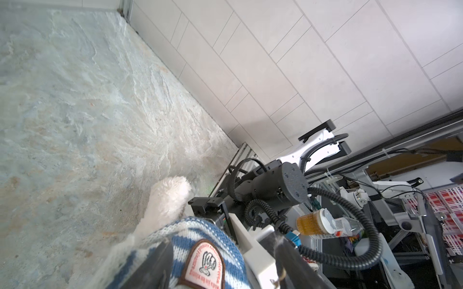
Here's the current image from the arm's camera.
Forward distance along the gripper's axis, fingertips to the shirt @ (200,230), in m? 0.031 m
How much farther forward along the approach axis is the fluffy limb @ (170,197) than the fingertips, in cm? 11.0 cm
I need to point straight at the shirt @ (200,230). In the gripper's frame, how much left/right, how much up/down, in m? Left: 0.017 m and down: 0.024 m
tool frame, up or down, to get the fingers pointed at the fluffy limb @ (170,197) Down
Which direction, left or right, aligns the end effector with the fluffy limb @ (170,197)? Left
